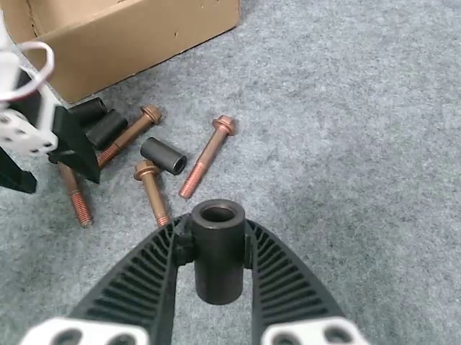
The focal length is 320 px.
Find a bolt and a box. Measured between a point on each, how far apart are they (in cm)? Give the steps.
Bolt: at (225, 125), depth ~ 26.6 cm
Box: at (103, 41), depth ~ 27.0 cm
Offset in the image plane ~ 12.3 cm
Depth offset = 27.0 - 26.6 = 0.4 cm
Total distance = sqrt(offset in the image plane**2 + depth offset**2) = sqrt(12.3**2 + 0.4**2) = 12.3 cm
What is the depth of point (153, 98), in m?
0.30
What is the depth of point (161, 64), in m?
0.32
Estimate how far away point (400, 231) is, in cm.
23.7
